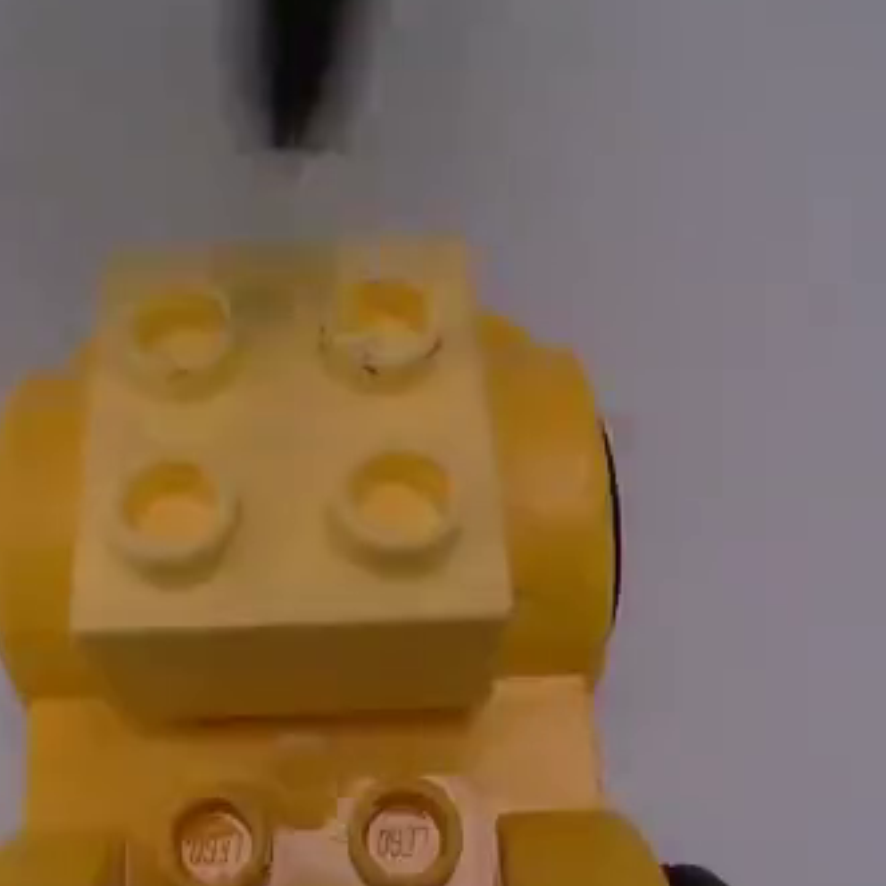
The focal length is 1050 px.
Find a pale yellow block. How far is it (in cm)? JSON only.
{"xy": [231, 595], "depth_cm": 7.5}
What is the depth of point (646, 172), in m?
0.143
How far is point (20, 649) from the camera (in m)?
0.091
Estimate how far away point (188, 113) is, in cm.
14.9
